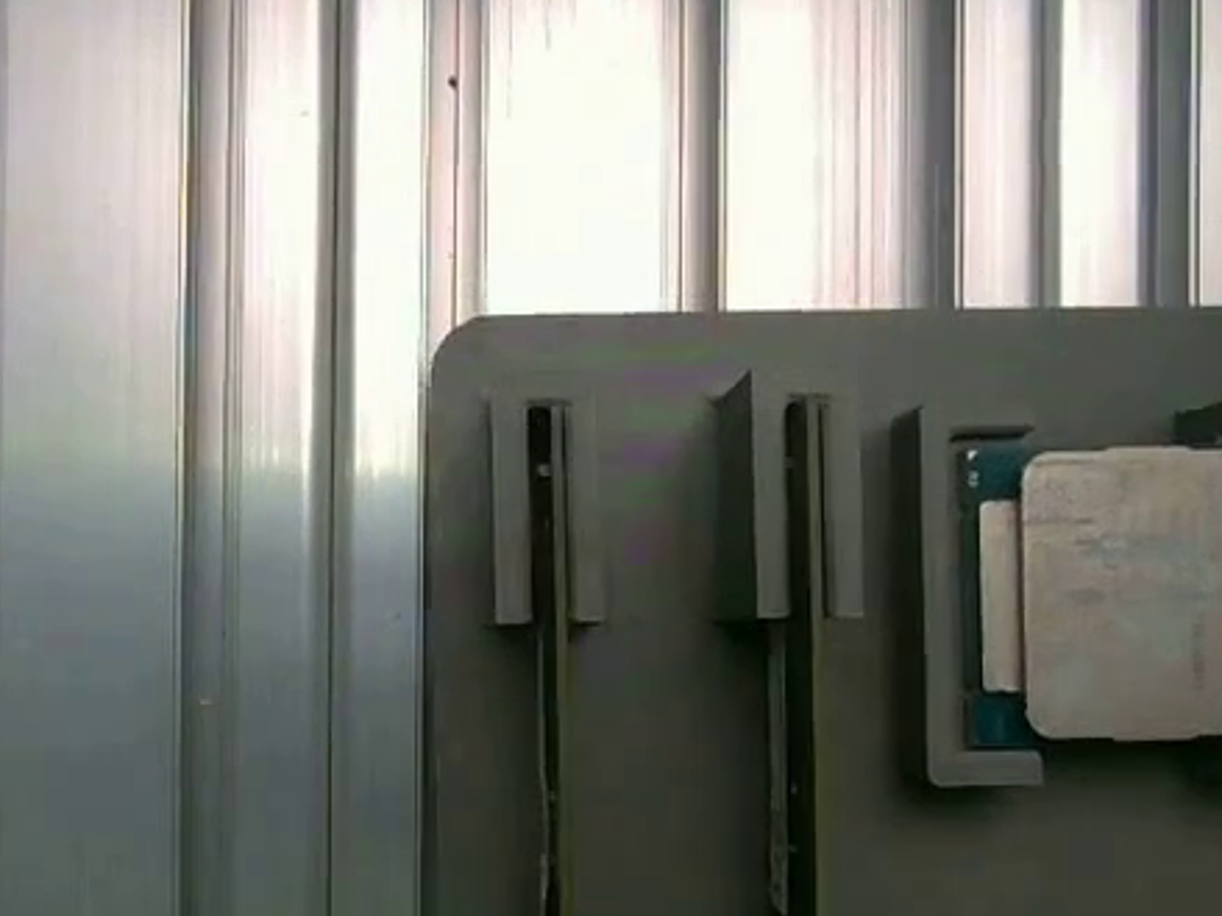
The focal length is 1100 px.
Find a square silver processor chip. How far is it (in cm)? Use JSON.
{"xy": [1151, 594], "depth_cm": 16.0}
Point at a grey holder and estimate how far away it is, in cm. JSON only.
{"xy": [675, 780], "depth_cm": 17.3}
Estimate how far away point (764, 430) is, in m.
0.155
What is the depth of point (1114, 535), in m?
0.160
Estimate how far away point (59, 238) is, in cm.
18.1
